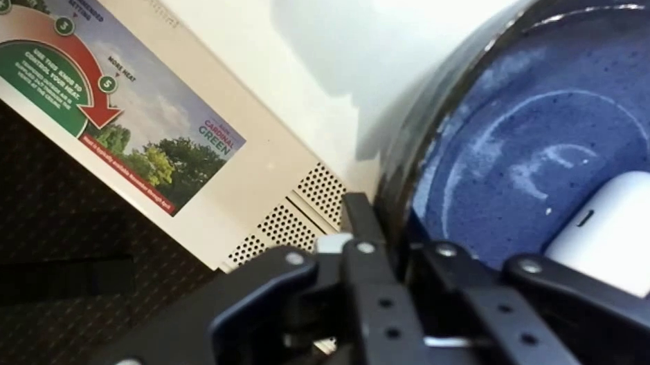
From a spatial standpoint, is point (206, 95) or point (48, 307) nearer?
point (206, 95)

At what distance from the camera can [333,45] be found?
0.19m

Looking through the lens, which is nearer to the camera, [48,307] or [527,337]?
[527,337]

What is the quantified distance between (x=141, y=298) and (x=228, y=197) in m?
0.76

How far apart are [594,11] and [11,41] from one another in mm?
308

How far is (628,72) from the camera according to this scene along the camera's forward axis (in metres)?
0.19

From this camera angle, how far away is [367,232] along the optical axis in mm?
140

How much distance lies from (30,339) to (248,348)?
1.09 meters

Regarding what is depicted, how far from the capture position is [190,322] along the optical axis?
0.10 m

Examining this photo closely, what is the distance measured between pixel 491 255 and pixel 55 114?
0.894ft

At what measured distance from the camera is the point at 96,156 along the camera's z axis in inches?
13.05

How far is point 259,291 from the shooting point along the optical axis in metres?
0.11

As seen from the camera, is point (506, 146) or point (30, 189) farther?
point (30, 189)

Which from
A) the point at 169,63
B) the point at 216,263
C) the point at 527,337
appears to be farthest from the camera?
the point at 216,263

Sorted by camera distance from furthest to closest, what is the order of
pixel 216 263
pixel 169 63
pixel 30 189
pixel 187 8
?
pixel 30 189 > pixel 216 263 > pixel 169 63 > pixel 187 8

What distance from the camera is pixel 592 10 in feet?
0.58

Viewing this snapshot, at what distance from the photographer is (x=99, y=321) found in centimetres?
101.4

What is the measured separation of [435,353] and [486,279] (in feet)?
0.09

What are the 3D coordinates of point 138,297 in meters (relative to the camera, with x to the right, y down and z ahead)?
(-0.383, 0.236, 1.023)

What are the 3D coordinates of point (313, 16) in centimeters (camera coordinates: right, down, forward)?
(-0.4, -6.0, 18.1)

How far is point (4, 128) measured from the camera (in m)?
0.87

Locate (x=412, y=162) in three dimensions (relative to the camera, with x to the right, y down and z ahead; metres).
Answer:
(0.023, -0.005, 0.139)

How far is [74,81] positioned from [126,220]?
0.71 metres
